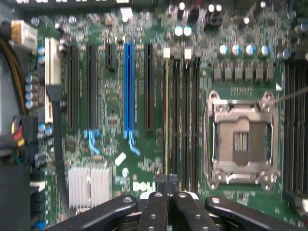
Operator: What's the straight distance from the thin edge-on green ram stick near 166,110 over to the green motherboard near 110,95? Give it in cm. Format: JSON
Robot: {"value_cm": 6.2}
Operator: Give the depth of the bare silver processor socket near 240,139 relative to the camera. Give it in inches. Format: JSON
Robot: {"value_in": 7.7}
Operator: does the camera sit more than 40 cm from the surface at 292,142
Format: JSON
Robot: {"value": false}
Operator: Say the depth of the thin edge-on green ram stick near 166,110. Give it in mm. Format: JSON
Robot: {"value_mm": 197}
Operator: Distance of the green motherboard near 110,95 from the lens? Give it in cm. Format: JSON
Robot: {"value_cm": 20.5}
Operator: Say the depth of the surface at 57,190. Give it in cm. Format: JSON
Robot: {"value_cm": 21.1}
